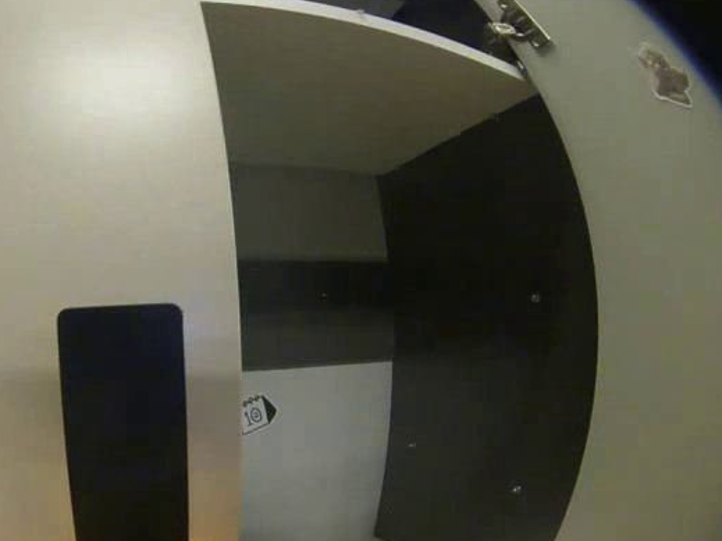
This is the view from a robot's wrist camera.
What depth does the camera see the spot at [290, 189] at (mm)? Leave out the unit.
430
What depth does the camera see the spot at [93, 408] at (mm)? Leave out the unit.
83
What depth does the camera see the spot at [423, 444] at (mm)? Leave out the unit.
397
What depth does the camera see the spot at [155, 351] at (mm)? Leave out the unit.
91
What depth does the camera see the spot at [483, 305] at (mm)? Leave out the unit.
349
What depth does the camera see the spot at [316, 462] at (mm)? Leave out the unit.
410
